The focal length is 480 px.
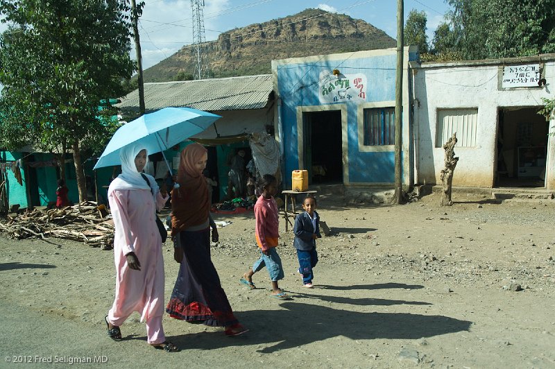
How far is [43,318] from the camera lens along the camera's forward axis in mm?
4992

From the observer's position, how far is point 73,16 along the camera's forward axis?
39.9 feet

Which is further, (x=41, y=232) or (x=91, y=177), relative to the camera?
(x=91, y=177)

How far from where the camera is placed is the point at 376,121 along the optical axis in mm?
14070

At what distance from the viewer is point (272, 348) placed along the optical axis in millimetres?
4055

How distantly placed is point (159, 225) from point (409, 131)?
1050 cm

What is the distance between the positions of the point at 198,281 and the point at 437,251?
16.1ft

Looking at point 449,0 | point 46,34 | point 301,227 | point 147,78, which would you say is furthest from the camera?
point 147,78

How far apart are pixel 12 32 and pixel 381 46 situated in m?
49.9

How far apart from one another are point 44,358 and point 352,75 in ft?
39.0

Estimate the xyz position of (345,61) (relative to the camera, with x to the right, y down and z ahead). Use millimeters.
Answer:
(2026, -3650, 14148)

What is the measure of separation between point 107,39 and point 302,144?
6319 millimetres

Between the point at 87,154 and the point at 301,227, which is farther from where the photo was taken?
the point at 87,154

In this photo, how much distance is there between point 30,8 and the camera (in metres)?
12.0

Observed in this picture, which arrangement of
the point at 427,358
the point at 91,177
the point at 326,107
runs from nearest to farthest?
the point at 427,358 < the point at 326,107 < the point at 91,177

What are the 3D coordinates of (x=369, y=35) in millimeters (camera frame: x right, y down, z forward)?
(13143, -21277, 68250)

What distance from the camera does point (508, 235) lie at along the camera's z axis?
8844 mm

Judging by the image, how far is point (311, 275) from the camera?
19.5 feet

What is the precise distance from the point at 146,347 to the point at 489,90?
447 inches

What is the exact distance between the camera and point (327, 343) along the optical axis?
4.12 metres

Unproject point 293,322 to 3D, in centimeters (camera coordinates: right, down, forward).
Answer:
(16, 135, 467)

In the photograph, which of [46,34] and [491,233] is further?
[46,34]

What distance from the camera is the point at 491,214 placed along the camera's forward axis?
11.2 metres
